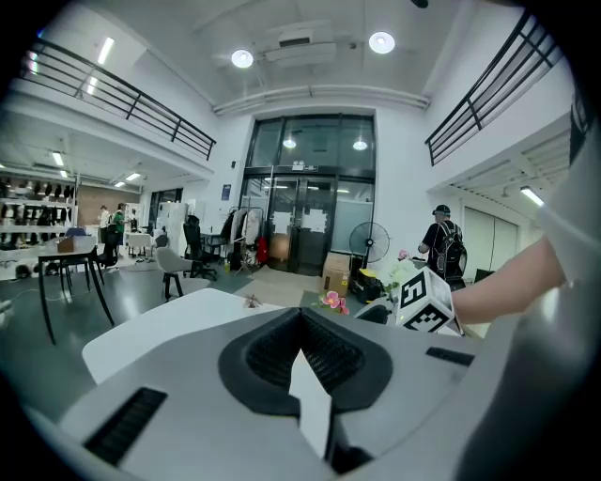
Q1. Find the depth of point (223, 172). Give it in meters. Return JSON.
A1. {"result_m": 3.82}

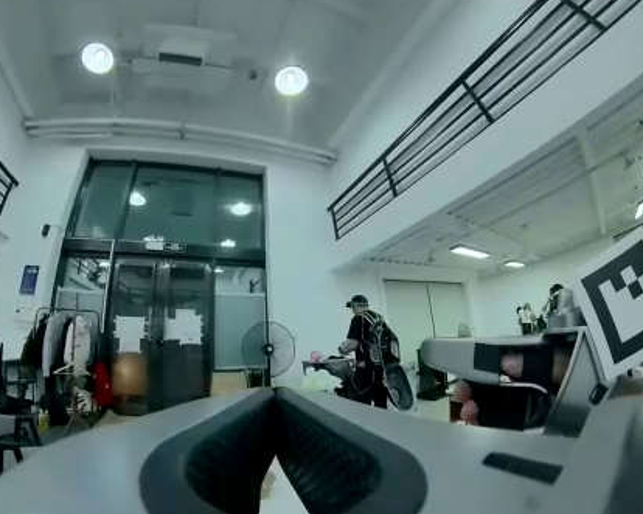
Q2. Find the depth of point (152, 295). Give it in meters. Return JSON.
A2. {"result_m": 3.12}

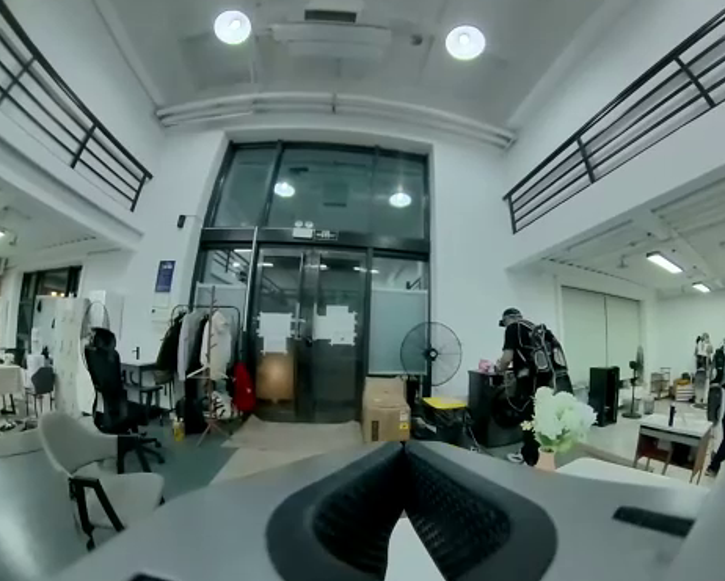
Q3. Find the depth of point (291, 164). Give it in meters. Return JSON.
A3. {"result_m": 4.10}

